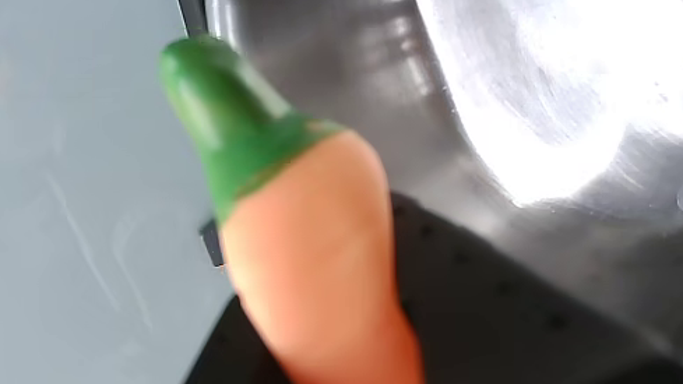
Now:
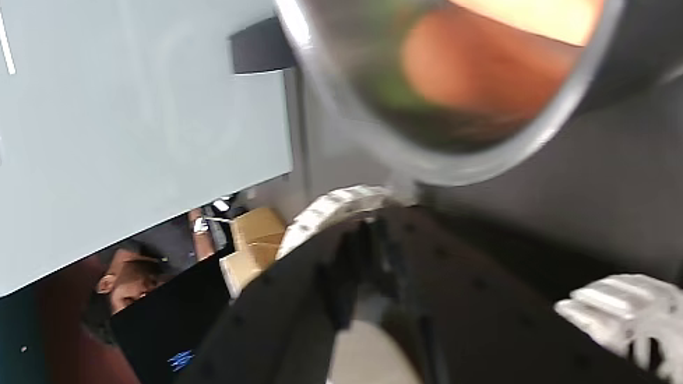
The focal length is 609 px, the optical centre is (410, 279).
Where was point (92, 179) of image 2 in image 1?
out of view
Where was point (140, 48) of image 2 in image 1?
[118, 262]
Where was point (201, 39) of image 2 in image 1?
[177, 237]
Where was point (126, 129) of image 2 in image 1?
[127, 346]
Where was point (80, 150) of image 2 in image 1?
[87, 379]
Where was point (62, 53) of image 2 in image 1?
[40, 287]
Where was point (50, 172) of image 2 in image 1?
out of view
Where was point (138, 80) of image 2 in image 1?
[126, 295]
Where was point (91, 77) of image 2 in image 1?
[78, 305]
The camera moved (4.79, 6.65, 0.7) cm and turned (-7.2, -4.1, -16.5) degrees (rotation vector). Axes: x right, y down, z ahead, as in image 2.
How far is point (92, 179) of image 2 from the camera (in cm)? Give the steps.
In image 1: out of view, so can't triangulate
Estimated depth ≈ 48.3 cm
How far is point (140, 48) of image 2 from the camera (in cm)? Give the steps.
In image 1: (118, 262)
Lens distortion: too large to triangulate
Estimated depth ≈ 43.6 cm
